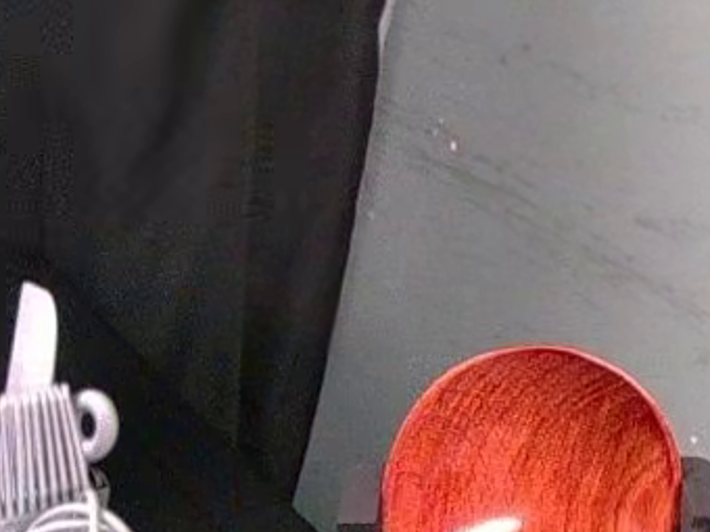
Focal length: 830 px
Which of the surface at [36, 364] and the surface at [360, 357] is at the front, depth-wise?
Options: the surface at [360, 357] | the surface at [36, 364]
the surface at [36, 364]
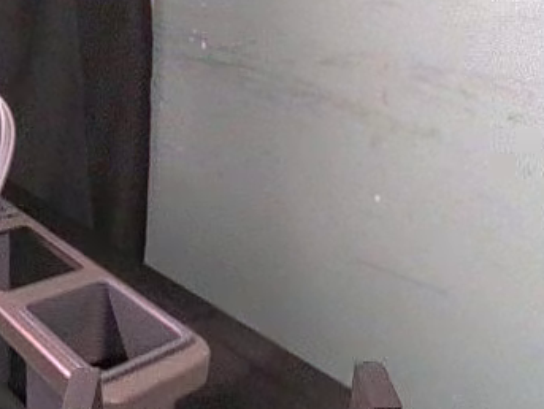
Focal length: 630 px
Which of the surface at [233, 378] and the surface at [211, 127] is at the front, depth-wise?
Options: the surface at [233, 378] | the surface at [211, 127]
the surface at [233, 378]
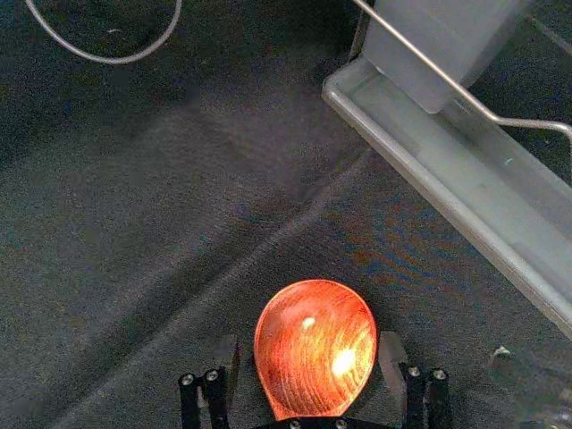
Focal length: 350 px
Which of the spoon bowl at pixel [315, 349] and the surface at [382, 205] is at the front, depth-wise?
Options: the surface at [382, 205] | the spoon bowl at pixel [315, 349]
the spoon bowl at pixel [315, 349]
